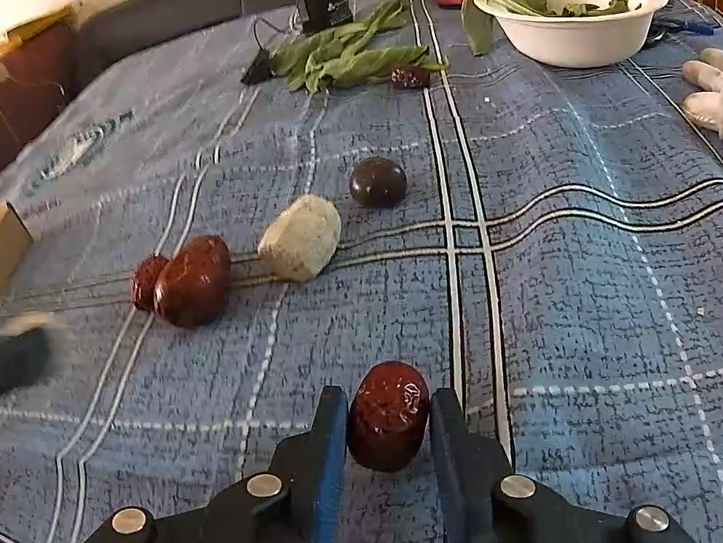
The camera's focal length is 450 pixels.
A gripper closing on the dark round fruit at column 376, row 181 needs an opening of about 2.6cm.
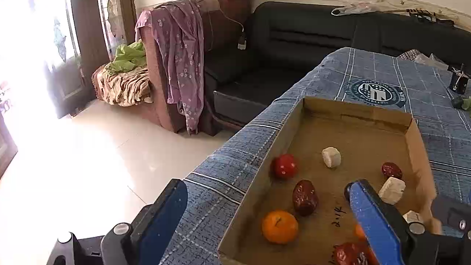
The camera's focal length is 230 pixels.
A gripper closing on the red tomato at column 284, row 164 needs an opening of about 2.9cm.
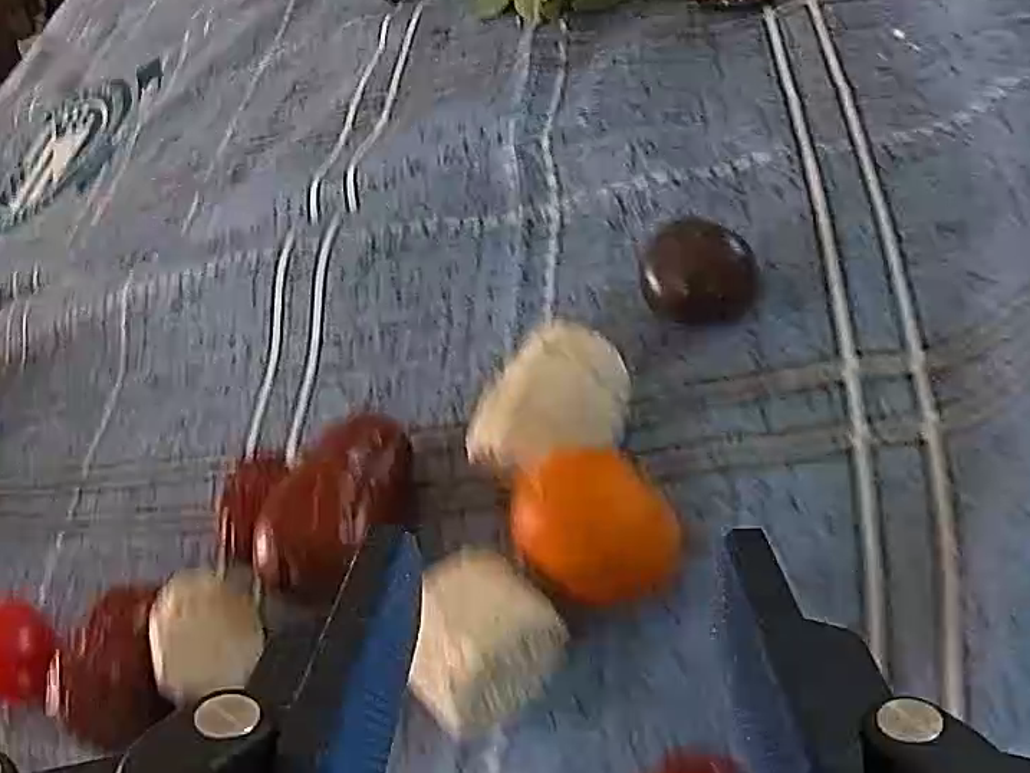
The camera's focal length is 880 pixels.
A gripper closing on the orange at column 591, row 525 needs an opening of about 3.0cm.
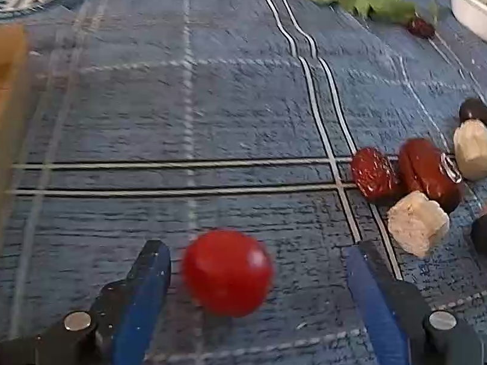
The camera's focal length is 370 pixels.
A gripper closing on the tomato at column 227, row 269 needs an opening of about 3.0cm.
